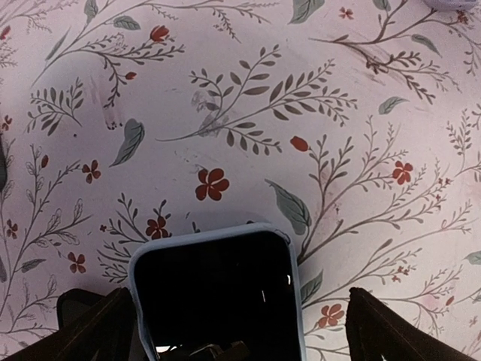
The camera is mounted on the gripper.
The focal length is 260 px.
The arm's lateral step to align the jaws with the dark phone @ <224, 291> is 0.6 cm left.
The axial distance from the jaws to the dark phone @ <224, 291> is 1.0 cm.
